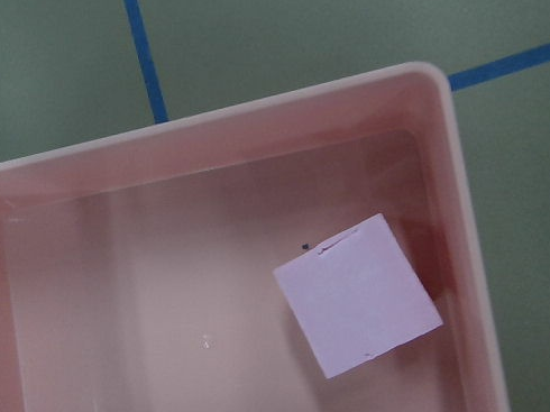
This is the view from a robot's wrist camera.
camera to the spot at (175, 364) distance pls
Answer in m. Answer in JSON.
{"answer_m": 0.35}

Could you estimate how far the spot at (411, 204) is from the camera in m? Answer in JSON.
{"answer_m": 0.31}

Where along the depth axis is the spot at (220, 72), counting from the camera in m? Answer in JSON.
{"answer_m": 0.34}

How far off is the spot at (208, 166) from whoever took this picture in m? Answer in JSON.
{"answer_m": 0.34}

Straight-line distance, the spot at (175, 364) to the spot at (411, 204) in m? Answer in JSON.
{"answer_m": 0.19}

